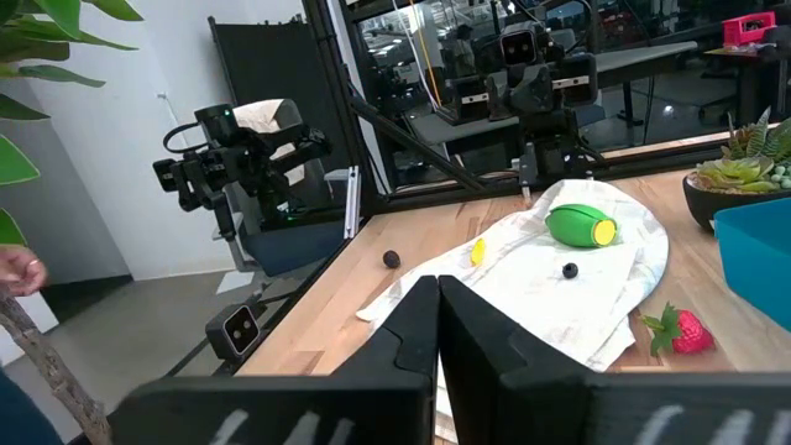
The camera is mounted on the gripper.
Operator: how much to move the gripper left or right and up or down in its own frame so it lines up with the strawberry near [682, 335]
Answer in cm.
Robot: 20 centimetres right, 13 centimetres down.
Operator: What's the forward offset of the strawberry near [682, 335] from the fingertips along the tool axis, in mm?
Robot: 152 millimetres.
